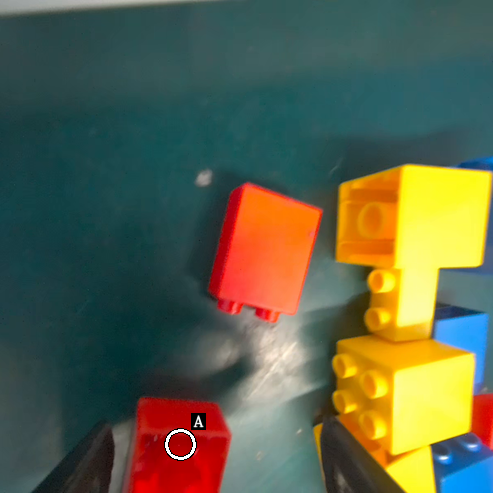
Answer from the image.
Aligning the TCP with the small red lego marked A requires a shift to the left.
